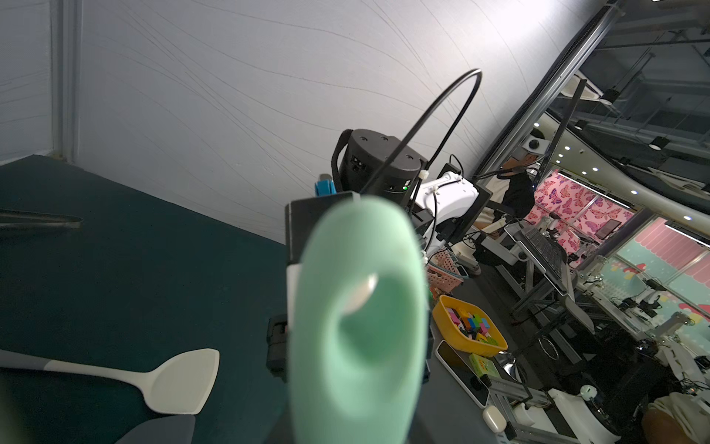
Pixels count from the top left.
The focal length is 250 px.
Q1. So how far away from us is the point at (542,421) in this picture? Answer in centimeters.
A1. 71.7

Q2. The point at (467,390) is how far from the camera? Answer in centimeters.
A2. 65.2

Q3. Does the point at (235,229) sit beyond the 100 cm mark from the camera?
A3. nope

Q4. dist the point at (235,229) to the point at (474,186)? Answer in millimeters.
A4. 607

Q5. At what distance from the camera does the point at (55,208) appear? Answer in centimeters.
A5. 49.5

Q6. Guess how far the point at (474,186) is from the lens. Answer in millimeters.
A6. 447

